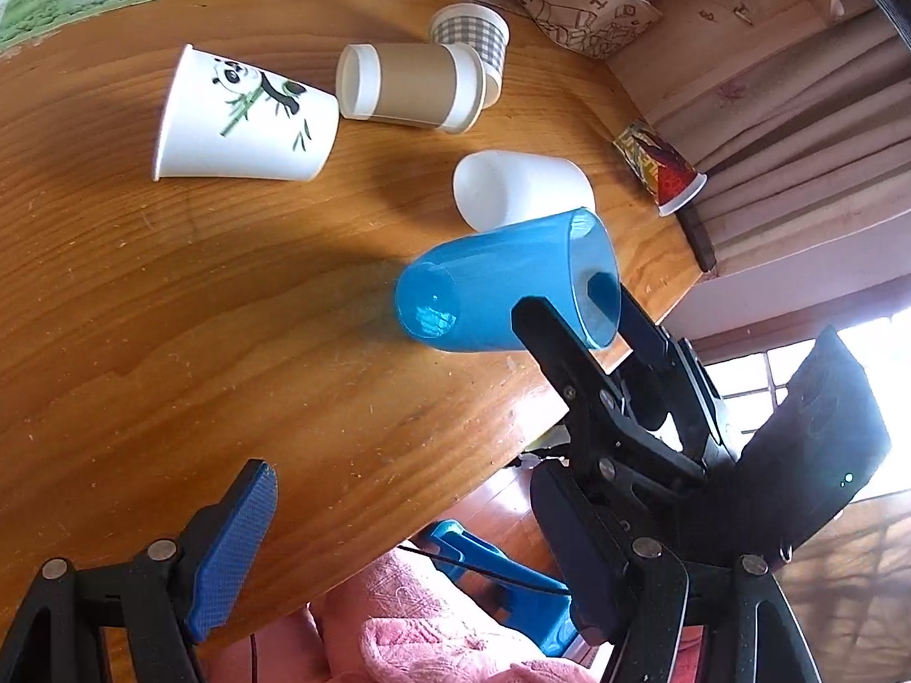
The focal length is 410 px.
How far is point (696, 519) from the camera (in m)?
0.12
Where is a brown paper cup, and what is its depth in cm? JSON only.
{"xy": [415, 85], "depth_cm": 21.3}
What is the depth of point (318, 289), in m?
0.21
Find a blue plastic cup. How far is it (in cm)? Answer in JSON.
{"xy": [456, 296], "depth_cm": 18.0}
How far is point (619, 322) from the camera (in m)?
0.19
